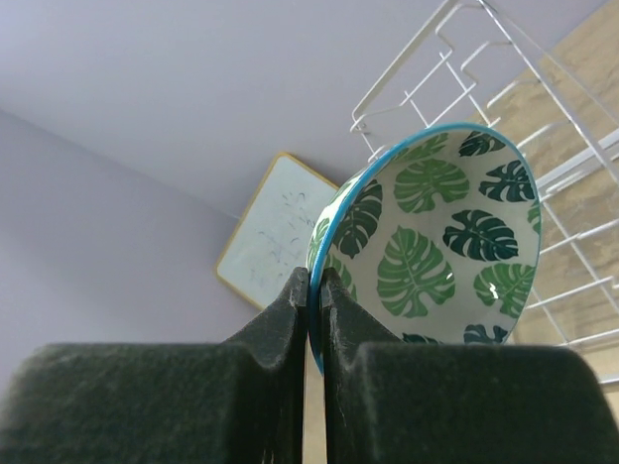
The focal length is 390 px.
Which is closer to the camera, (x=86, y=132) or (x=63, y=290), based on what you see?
(x=63, y=290)

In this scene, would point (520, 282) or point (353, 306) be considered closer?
point (353, 306)

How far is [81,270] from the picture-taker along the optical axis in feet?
2.297

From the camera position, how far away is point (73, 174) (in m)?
0.767

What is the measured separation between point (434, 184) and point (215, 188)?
0.706 meters

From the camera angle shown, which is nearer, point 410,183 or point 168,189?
point 410,183

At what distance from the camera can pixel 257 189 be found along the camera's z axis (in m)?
0.762

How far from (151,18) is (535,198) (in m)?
0.583

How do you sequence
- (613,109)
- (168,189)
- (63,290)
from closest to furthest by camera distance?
(613,109) → (63,290) → (168,189)

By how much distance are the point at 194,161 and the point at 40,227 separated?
0.976 feet

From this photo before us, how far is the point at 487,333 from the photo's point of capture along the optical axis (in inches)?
7.22

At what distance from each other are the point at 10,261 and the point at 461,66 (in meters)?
0.767

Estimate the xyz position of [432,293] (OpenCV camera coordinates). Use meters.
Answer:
(0.062, 0.031, 0.195)

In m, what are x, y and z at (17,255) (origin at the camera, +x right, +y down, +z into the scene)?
(-0.495, 0.040, 0.662)

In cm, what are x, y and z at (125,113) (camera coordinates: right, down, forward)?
(-33.4, -21.5, 71.1)

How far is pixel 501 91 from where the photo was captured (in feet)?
1.777

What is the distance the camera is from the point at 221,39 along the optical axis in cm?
56.8

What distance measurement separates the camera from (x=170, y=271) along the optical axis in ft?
2.550

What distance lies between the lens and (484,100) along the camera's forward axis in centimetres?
56.4

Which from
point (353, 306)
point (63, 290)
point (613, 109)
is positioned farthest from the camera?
point (63, 290)

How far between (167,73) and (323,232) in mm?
608

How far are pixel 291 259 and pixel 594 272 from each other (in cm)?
52.2

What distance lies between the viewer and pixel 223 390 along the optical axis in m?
0.033
